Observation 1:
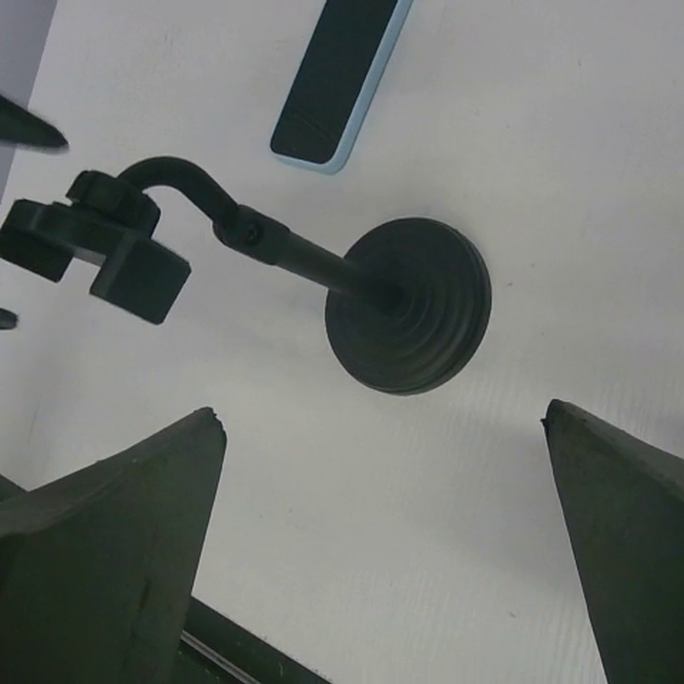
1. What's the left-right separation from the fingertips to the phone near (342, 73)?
The horizontal offset in the image from the tool tip to the phone near (342, 73) is 33 millimeters left.
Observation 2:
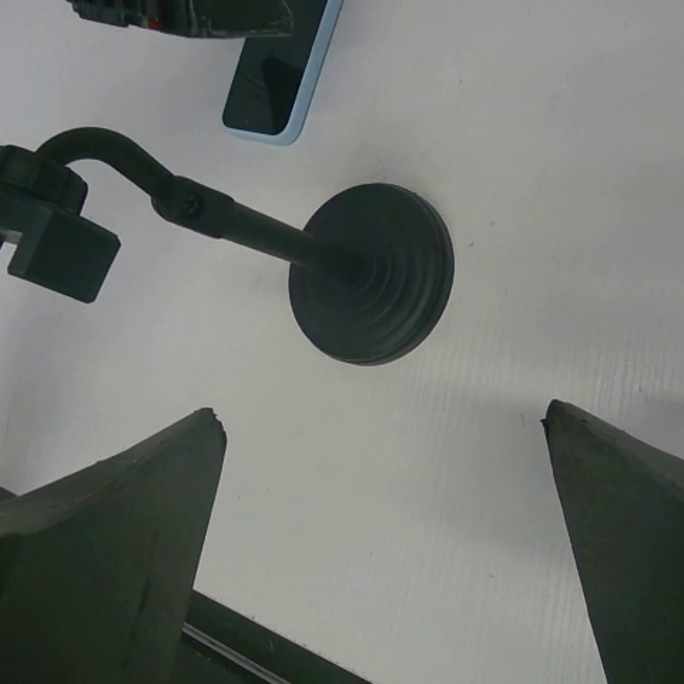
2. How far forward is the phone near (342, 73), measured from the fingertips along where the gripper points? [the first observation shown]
The fingertips would come level with the phone near (342, 73) after a forward move of 331 millimeters.
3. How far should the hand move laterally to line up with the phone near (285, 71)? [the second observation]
The sideways correction needed to align the end effector with the phone near (285, 71) is 72 millimeters left.
